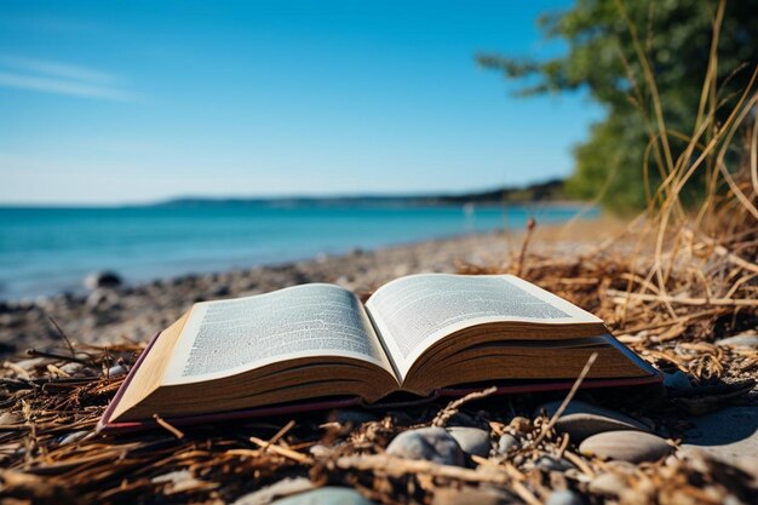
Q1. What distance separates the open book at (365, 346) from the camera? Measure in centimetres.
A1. 31.4 centimetres

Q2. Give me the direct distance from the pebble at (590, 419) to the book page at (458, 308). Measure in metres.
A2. 0.091 metres

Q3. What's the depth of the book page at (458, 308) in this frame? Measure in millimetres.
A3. 334 millimetres

